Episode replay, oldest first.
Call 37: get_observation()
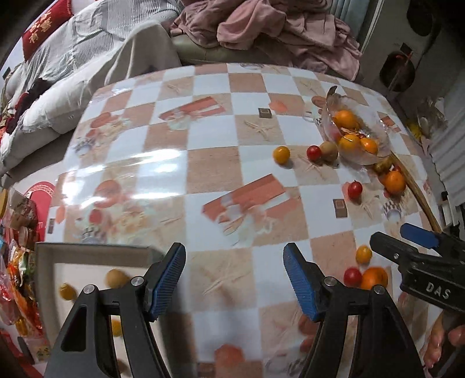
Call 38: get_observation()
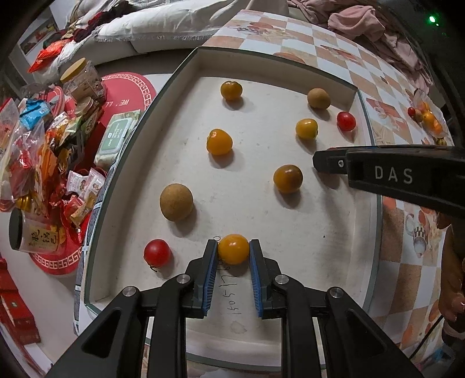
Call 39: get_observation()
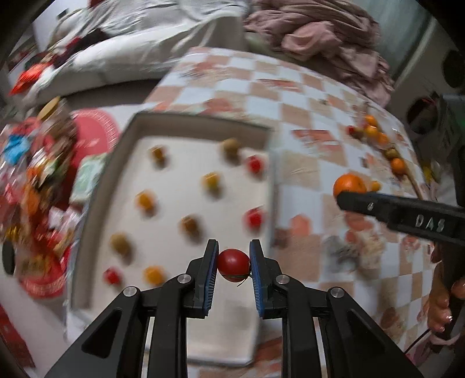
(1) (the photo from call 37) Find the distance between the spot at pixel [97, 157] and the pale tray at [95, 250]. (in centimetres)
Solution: It comes to 15.3 centimetres.
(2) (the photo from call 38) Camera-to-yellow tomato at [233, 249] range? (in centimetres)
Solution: The camera is 11.2 centimetres from the yellow tomato at [233, 249].
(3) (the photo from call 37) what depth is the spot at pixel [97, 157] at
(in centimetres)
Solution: 21.7 centimetres.
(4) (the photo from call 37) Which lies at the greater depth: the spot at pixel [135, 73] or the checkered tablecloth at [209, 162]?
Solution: The spot at pixel [135, 73], I'd say.
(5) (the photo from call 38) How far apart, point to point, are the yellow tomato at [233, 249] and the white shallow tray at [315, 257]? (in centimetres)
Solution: About 7.0 centimetres apart.
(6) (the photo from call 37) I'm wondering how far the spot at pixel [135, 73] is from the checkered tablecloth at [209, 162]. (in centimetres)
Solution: It comes to 77.1 centimetres.
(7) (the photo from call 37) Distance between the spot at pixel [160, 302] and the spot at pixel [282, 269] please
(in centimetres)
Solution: roughly 13.5 centimetres
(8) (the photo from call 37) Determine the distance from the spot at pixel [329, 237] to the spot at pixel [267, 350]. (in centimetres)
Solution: Estimated: 14.4 centimetres.
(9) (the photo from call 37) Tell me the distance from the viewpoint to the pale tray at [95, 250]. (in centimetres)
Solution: It's 15.2 centimetres away.
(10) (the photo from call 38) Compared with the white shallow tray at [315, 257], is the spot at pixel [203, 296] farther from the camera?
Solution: no
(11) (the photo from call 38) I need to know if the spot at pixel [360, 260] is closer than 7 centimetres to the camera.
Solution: no
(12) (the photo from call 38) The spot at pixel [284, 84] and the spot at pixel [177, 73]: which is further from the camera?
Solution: The spot at pixel [284, 84] is farther.
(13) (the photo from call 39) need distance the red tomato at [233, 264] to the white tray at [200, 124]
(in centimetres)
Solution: About 20.6 centimetres apart.
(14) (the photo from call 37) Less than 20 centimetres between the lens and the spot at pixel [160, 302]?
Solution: yes
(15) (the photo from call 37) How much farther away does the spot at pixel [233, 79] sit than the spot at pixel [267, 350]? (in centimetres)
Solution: Around 15.0 centimetres, I think.
